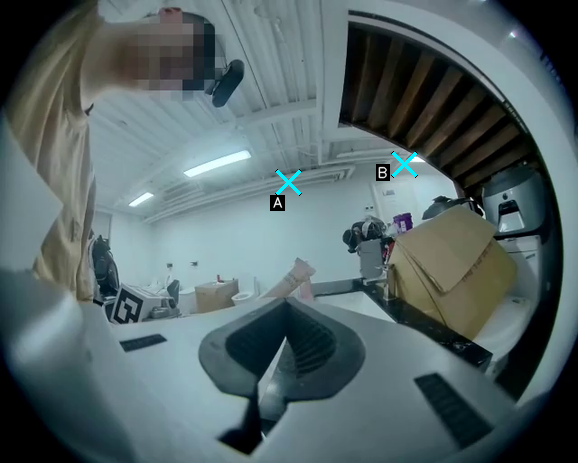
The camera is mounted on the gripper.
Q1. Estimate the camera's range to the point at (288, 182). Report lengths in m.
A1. I'd say 2.78m.

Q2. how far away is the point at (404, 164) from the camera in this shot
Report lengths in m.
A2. Maybe 2.65m.

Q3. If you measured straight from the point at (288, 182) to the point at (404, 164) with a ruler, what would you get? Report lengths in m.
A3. That's roughly 3.01m.

